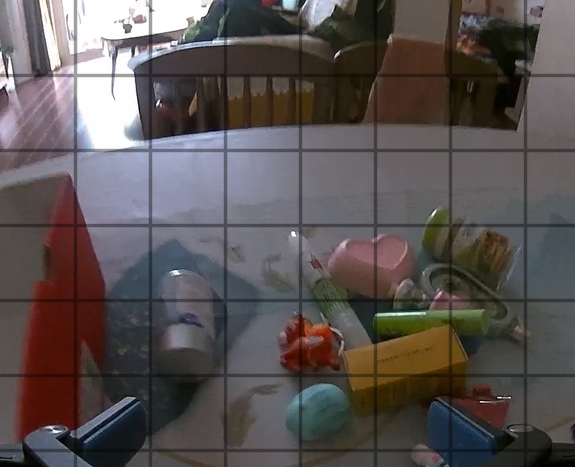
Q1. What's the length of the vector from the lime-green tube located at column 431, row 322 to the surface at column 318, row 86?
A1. roughly 29.8 in

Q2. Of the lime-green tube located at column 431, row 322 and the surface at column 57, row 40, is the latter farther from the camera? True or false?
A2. true

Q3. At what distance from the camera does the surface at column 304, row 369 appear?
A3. About 10.6 in from the camera.

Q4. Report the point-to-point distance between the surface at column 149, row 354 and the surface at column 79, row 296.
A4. My estimate is 2.6 in.

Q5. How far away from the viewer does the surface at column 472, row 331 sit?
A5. I'd say 9.6 in.

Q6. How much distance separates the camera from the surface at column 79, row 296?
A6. The depth is 9.5 in.

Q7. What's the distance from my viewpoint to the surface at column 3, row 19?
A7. Looks like 125.1 in.

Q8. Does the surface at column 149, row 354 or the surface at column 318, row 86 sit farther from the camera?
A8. The surface at column 318, row 86 is the farther one.

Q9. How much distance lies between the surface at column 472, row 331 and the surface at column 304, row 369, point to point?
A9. My estimate is 4.2 in.

